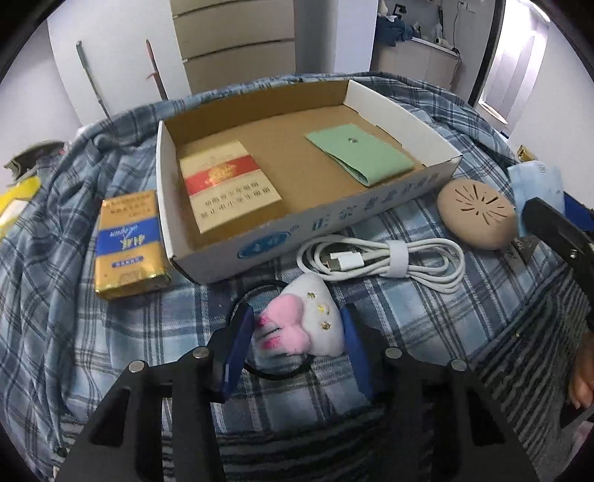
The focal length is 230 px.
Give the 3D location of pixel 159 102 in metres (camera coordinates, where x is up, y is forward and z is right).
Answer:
(0.214, 0.232, -0.199)

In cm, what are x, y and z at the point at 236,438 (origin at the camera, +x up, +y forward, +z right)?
(-10.4, 9.1, -3.3)

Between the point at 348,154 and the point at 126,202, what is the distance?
0.657 feet

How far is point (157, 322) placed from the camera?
0.128m

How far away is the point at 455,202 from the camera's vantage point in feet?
0.505

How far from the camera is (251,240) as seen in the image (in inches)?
4.50

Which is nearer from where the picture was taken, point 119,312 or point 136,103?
point 119,312

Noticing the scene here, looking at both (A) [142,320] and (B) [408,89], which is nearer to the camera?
(A) [142,320]

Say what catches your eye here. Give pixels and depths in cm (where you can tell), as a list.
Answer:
- cardboard box [333, 215]: 13.3 cm
- white coiled cable [382, 260]
- plaid cloth [56, 297]
- green pouch [360, 153]: 19.5 cm
- beige oval case [477, 219]: 13.9 cm

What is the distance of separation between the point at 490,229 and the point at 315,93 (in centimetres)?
24.7

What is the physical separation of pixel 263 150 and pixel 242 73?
0.991m

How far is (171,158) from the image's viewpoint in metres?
0.179

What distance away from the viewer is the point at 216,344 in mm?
83

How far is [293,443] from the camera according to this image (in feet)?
0.288

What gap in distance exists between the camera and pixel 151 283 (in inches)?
5.06

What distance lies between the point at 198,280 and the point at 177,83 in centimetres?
139.1

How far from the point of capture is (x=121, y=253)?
0.409 feet

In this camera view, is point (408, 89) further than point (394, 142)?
Yes
